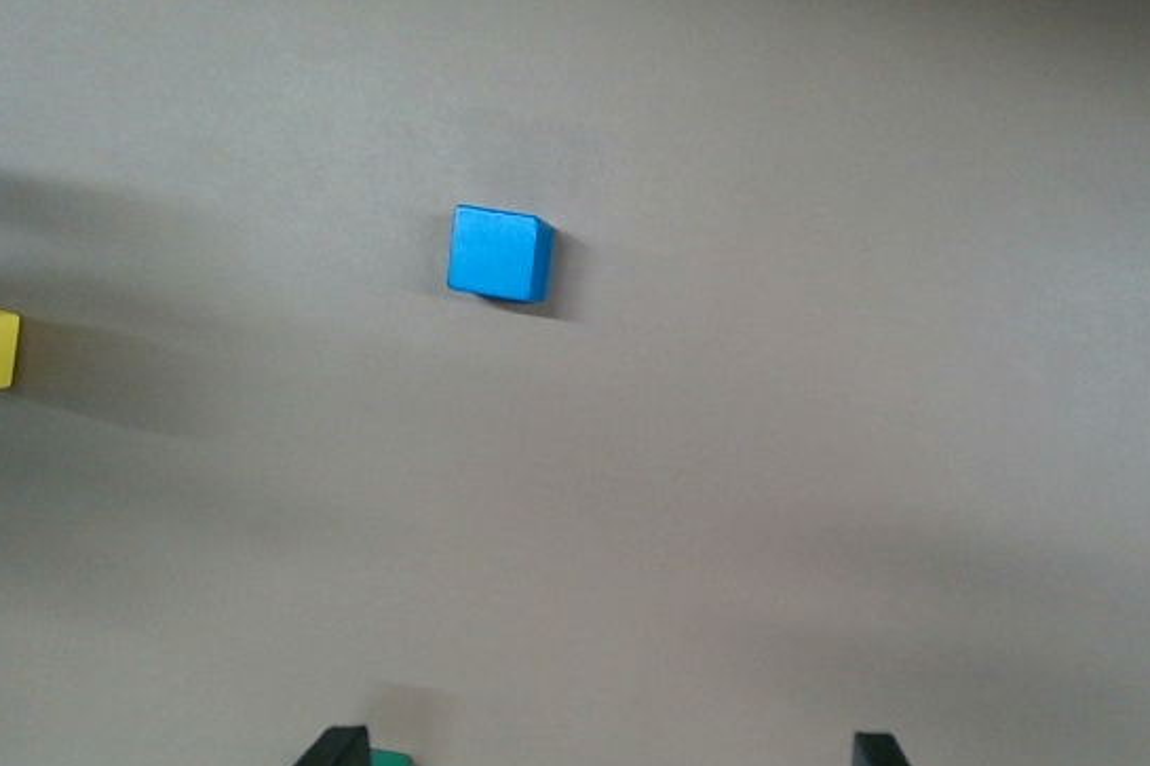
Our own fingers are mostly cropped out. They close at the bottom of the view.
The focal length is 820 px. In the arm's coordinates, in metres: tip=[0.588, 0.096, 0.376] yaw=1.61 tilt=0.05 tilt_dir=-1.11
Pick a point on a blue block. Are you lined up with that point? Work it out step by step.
Blue block: pixel (503, 250)
Where the gripper would land: (675, 468)
Offset right in the picture ≈ -0.098 m
Offset up in the picture ≈ 0.137 m
Picture right, in the arm's axes = (cos(yaw), sin(yaw)) = (cos(1.61), sin(1.61)) = (-0.039, 0.999)
Picture up, in the arm's axes = (-sin(yaw), cos(yaw)) = (-0.999, -0.039)
Move = offset right · picture right + offset up · picture up = -0.098 · (-0.039, 0.999) + 0.137 · (-0.999, -0.039) = (-0.133, -0.103) m
Goal = tip + move = (0.588, 0.096) + (-0.133, -0.103) = (0.455, -0.007) m
Distance to move = √((-0.133)² + (-0.103)²) = 0.168 m
Lined up (within 0.02 m)? 0.168 ≥ 0.02, so no
